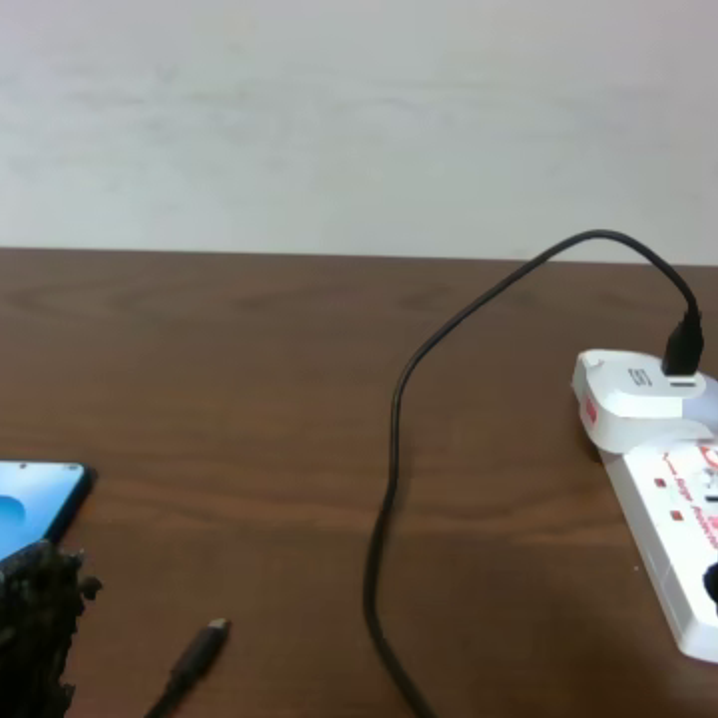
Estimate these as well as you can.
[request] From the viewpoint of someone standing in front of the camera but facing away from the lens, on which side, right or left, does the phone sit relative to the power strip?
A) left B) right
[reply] A)
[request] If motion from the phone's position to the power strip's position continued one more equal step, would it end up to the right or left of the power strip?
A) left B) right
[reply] B)
